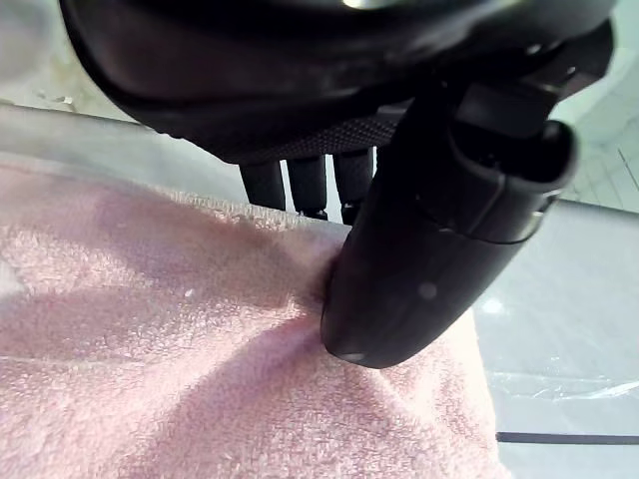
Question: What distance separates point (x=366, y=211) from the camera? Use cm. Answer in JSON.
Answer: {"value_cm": 6.2}

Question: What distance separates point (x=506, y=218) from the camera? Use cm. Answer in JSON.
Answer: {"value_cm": 4.7}

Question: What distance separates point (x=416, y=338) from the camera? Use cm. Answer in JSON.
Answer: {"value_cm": 7.2}

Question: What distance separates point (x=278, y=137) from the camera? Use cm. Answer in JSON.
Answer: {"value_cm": 7.1}

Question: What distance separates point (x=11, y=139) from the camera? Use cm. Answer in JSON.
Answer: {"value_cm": 22.6}

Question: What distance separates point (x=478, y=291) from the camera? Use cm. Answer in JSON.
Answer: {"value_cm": 6.3}

